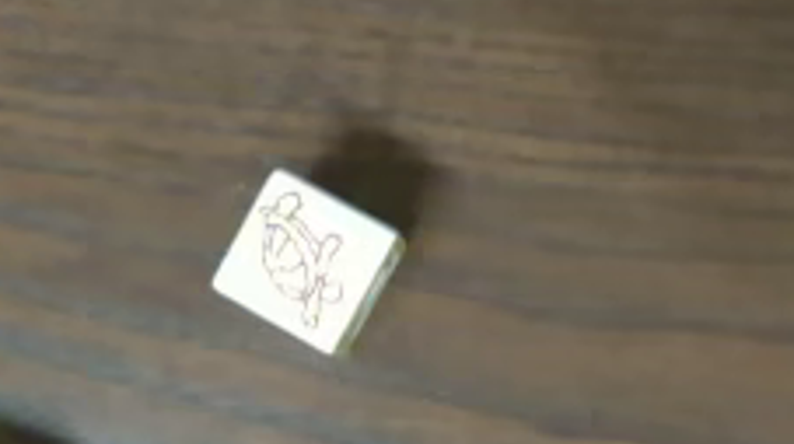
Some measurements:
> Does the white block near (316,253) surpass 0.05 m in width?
No
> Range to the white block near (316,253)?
Approximately 0.240 m
